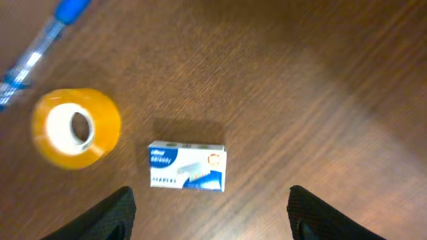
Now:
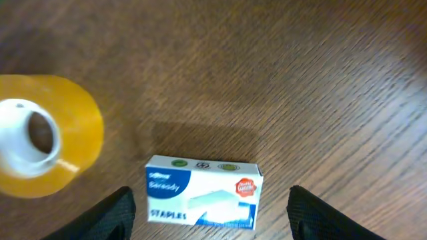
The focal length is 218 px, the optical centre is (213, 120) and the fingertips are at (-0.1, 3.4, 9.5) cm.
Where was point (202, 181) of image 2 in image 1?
[185, 155]
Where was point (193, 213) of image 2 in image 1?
[180, 178]
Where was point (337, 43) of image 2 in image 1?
[273, 64]
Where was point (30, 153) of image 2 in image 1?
[73, 139]
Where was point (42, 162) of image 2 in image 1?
[82, 144]
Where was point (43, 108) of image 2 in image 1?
[85, 109]
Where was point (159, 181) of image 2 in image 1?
[157, 156]
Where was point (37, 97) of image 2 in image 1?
[81, 102]
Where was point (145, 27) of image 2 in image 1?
[147, 56]
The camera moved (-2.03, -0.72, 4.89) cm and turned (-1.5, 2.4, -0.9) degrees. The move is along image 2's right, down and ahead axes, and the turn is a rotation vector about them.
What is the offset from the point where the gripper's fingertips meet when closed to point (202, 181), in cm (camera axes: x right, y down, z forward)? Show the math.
Match in image 1: (185, 155)
Lens distortion: small
Corrected for the turn = (185, 155) rotated by (1.5, -2.4, 0.9) degrees = (175, 149)
Shift in y = 149 - 181 = -32 px
Pixels from centre = 149 - 120 = 29 px
Depth = (focal length · move down - pixels from centre · move ahead) / shift = (218 · (-0.72) - 29 · 4.89) / (-32) = (-156.96 - 141.81) / (-32) = -298.77 / (-32) = 9.3 cm
Right of the camera = (x - centre x) · depth / focal length = (202 - 213) · 9.3 / 218 = -0.5 cm
Down from the camera = (y - centre y) · depth / focal length = (181 - 120) · 9.3 / 218 = 2.6 cm
From the fingertips = (right, down, depth) - fingertips = (-0.5, 2.6, 9.3) - (-0.1, 3.4, 9.5) = (-0.4, -0.8, -0.2) cm
Between the fingers? yes
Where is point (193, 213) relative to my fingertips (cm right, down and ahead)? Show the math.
Match in image 1: (180, 178)
Lens distortion: small
Corrected for the turn = (180, 178) rotated by (1.5, -2.4, 0.9) degrees = (170, 172)
Shift in y = 172 - 213 = -41 px
Pixels from centre = 172 - 120 = 52 px
Depth = (focal length · move down - pixels from centre · move ahead) / shift = (218 · (-0.72) - 52 · 4.89) / (-41) = (-156.96 - 254.28) / (-41) = -411.24 / (-41) = 10.0 cm
Right of the camera = (x - centre x) · depth / focal length = (193 - 213) · 10.0 / 218 = -0.9 cm
Down from the camera = (y - centre y) · depth / focal length = (213 - 120) · 10.0 / 218 = 4.3 cm
From the fingertips = (right, down, depth) - fingertips = (-0.9, 4.3, 10.0) - (-0.1, 3.4, 9.5) = (-0.8, 0.9, 0.5) cm
Between the fingers? maybe
